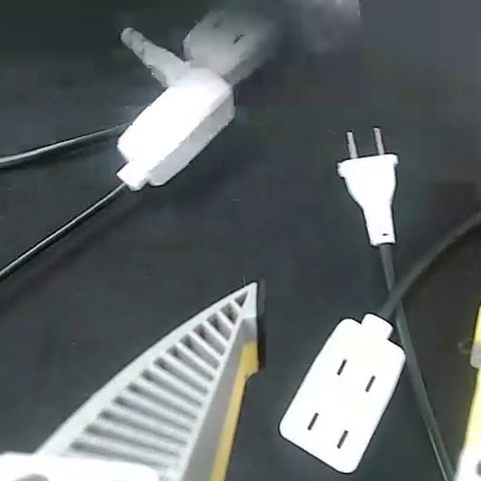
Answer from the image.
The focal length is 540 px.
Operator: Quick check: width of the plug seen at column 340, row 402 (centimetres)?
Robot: Maybe 3.0 centimetres.
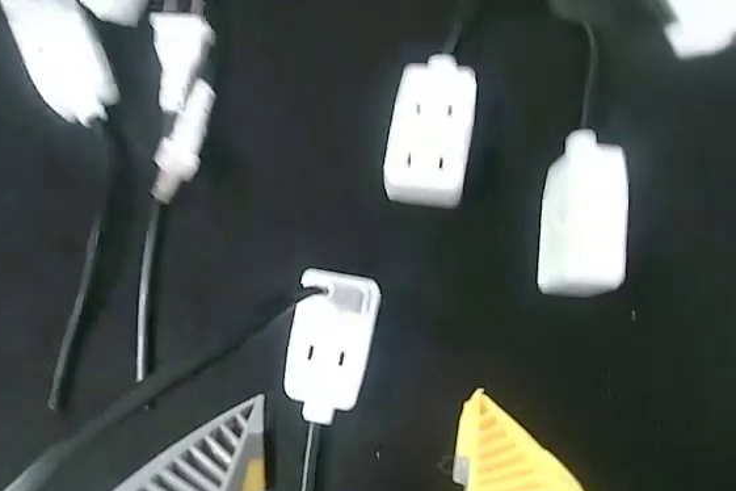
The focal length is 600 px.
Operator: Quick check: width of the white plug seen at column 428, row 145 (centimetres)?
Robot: Maybe 2.8 centimetres.
